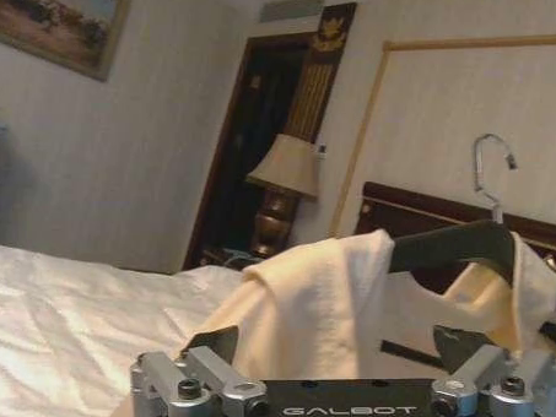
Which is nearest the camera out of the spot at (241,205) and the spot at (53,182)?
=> In this photo, of the spot at (241,205) and the spot at (53,182), the one closer to the camera is the spot at (53,182).
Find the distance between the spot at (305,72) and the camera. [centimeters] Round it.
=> The spot at (305,72) is at a depth of 329 centimetres.
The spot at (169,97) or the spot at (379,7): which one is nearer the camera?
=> Measured from the camera, the closer of the spot at (169,97) and the spot at (379,7) is the spot at (379,7).
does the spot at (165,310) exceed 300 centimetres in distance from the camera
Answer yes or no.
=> no
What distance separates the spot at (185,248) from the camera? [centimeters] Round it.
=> From where the picture was taken, the spot at (185,248) is about 407 centimetres away.
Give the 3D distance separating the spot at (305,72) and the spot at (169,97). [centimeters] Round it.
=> Measured in 3D, the distance from the spot at (305,72) to the spot at (169,97) is 109 centimetres.
